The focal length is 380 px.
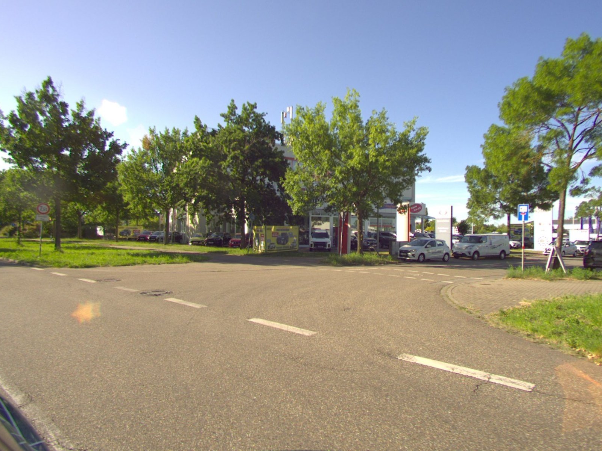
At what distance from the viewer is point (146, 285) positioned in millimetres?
11266

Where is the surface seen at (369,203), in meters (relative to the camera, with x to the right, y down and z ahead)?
(3.74, -1.17, 20.44)

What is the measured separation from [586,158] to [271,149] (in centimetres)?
1872

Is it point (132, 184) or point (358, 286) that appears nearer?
point (358, 286)

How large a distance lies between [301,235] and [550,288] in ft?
59.1

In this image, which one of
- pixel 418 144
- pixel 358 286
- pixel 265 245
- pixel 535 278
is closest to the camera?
pixel 358 286

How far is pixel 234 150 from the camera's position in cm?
2548

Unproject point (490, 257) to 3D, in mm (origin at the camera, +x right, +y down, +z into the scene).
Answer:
(14160, 2311, 27920)

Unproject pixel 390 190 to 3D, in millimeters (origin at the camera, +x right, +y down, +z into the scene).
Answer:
(5622, -2128, 23554)

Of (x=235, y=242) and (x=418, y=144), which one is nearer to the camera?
(x=418, y=144)

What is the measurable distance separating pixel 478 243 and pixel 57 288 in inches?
1020

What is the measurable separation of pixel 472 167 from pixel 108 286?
93.5 feet

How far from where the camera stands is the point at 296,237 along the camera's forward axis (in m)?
27.1

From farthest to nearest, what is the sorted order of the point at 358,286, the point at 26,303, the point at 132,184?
the point at 132,184 > the point at 358,286 > the point at 26,303

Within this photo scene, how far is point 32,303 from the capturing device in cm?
803

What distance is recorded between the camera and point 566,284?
12.7 metres

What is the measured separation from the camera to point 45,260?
762 inches

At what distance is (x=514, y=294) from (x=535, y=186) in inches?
947

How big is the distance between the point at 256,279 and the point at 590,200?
42507 mm

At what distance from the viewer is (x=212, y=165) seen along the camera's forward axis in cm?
2606

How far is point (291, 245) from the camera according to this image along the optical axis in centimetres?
2672

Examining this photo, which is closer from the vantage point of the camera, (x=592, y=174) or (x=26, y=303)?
(x=26, y=303)

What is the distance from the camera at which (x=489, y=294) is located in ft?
34.9
